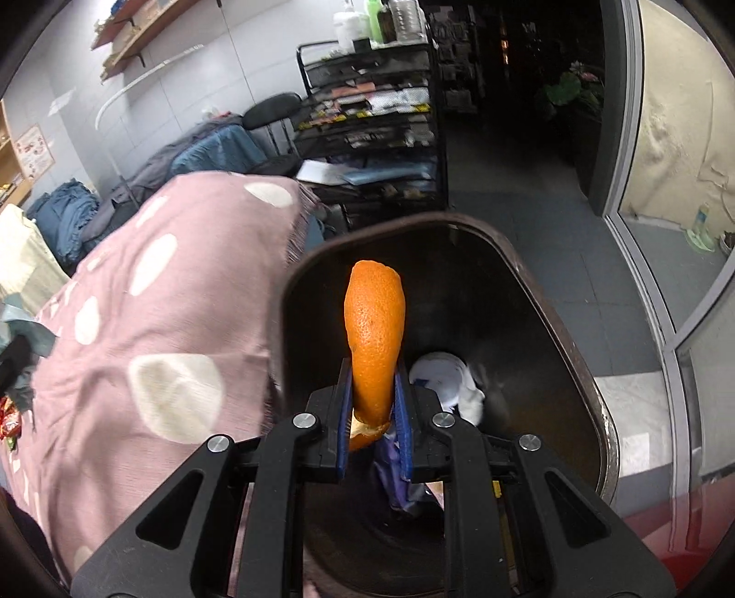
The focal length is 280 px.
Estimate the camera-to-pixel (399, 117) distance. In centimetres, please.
51.8 centimetres.
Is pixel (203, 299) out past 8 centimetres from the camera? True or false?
True.
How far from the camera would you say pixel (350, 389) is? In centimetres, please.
10.0 centimetres.
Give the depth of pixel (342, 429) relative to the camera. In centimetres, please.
7.8 centimetres.
